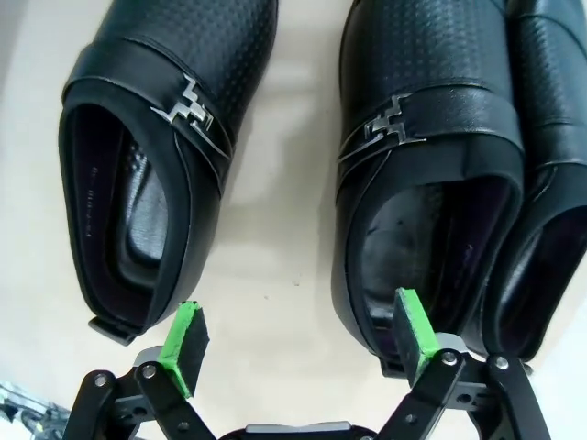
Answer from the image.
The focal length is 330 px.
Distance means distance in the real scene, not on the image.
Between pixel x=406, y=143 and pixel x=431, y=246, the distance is 3.6 inches.
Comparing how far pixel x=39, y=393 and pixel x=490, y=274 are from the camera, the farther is pixel x=39, y=393.
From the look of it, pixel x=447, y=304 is 6.4 inches from the camera.
